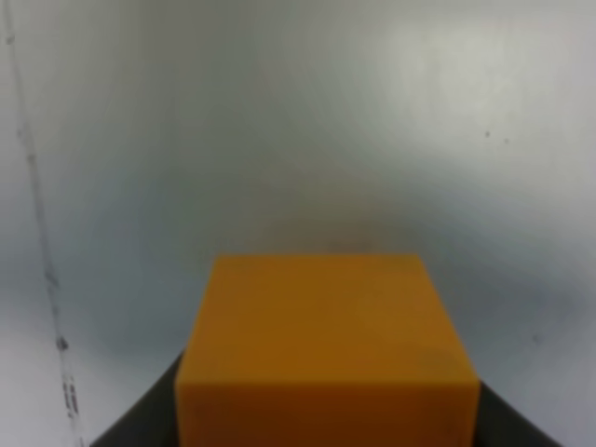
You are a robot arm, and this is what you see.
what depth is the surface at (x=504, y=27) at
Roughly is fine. About 11 cm
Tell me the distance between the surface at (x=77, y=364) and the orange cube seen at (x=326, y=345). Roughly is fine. About 10 cm
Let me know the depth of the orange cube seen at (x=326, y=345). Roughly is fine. About 8 cm
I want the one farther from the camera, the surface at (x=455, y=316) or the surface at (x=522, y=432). The surface at (x=455, y=316)
